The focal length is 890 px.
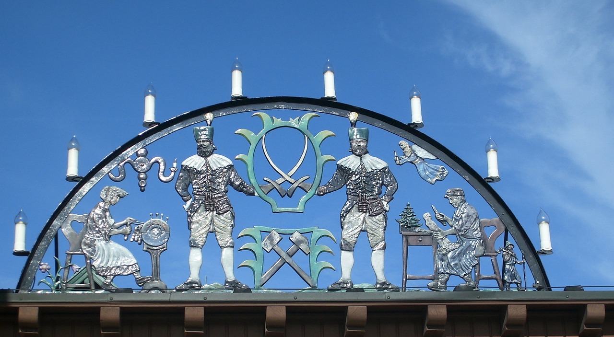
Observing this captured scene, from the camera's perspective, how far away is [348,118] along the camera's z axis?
12.3 meters

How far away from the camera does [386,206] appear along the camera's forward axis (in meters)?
11.8

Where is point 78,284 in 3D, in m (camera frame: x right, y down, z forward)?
(-2.91, 1.47, 11.34)

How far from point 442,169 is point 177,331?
4.27 metres

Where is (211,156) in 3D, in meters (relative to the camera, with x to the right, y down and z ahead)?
(-1.29, -0.17, 12.05)

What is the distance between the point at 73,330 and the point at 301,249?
2.99 metres

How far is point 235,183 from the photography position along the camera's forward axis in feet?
39.0

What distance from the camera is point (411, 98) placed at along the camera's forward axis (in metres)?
12.8

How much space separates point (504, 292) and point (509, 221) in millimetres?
1529

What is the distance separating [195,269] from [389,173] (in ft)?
9.50

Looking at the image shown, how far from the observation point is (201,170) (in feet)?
39.0

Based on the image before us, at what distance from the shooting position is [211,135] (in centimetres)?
1212

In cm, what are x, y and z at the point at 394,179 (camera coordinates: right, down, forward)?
(118, 14, 1202)

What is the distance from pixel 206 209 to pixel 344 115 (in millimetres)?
2339

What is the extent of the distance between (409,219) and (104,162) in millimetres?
4124

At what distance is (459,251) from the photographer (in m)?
11.6

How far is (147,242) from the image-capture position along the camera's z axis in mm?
11445

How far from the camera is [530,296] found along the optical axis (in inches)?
419
